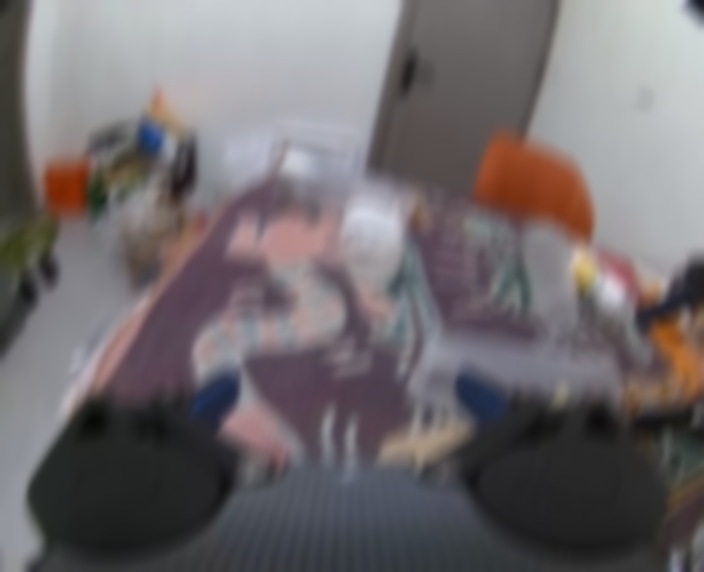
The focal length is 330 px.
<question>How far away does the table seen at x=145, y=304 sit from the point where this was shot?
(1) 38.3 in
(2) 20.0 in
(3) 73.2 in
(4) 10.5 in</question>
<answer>(4) 10.5 in</answer>
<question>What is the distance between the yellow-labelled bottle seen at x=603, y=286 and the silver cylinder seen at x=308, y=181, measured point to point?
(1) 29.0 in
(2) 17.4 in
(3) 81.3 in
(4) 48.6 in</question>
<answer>(2) 17.4 in</answer>
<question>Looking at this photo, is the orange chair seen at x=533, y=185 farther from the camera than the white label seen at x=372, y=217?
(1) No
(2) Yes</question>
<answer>(2) Yes</answer>
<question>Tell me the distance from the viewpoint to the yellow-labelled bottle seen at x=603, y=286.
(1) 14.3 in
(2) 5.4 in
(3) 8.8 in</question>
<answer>(1) 14.3 in</answer>
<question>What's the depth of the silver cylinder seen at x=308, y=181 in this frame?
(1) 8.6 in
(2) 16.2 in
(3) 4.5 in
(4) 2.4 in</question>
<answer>(2) 16.2 in</answer>
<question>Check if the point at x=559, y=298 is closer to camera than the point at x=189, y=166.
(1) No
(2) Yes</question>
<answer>(2) Yes</answer>
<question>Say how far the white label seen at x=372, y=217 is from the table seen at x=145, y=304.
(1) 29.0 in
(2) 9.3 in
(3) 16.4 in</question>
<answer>(2) 9.3 in</answer>
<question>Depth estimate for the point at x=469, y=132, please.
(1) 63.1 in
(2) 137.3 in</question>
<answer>(1) 63.1 in</answer>
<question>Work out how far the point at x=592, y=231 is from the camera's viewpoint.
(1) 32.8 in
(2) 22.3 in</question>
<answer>(1) 32.8 in</answer>
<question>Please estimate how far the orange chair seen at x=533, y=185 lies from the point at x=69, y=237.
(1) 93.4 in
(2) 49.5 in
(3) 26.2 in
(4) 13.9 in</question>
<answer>(1) 93.4 in</answer>
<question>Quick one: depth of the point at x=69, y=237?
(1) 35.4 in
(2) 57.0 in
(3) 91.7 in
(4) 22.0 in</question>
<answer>(2) 57.0 in</answer>
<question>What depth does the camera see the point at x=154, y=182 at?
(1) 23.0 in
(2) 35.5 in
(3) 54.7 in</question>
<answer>(3) 54.7 in</answer>
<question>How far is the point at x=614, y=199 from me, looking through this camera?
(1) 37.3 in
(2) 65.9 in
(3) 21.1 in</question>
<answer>(1) 37.3 in</answer>
